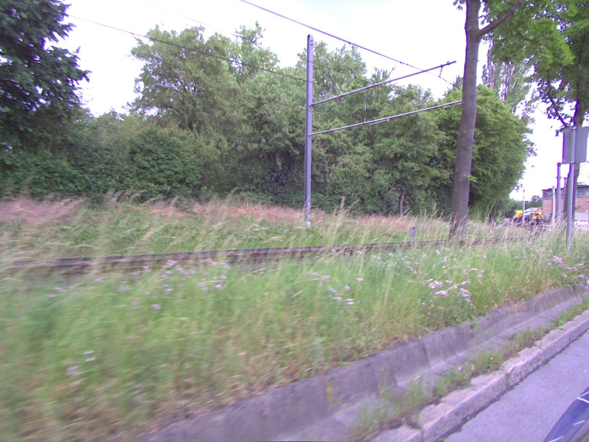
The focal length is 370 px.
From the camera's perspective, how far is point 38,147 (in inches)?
558

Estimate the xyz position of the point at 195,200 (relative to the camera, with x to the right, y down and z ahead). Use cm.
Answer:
(-510, -103, 1887)

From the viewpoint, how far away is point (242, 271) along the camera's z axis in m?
9.91

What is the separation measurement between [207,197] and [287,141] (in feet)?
17.7

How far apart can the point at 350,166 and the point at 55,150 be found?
1744 centimetres

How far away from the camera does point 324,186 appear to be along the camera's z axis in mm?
24550

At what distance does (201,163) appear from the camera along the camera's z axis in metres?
18.5

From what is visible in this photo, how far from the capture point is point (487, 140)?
3314 cm

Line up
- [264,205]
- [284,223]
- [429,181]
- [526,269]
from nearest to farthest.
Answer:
[526,269] → [284,223] → [264,205] → [429,181]

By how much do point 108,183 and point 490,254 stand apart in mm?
14735

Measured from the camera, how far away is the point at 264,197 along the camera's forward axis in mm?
21807

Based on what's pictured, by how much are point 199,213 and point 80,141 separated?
18.4ft

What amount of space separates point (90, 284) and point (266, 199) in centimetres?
1463

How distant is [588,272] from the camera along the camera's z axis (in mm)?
7438

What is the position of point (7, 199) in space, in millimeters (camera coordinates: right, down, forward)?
(-10481, -769, 13378)

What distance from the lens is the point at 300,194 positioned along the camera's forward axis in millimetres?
23639

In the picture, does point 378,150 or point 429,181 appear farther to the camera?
point 429,181

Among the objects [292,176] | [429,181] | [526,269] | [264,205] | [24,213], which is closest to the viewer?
[526,269]

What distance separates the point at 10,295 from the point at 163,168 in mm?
10960

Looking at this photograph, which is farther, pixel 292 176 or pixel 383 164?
pixel 383 164

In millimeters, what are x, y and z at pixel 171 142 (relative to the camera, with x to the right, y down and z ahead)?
(-5830, -3576, 17273)

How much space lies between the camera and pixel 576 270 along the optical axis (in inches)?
278

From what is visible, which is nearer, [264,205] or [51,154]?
[51,154]
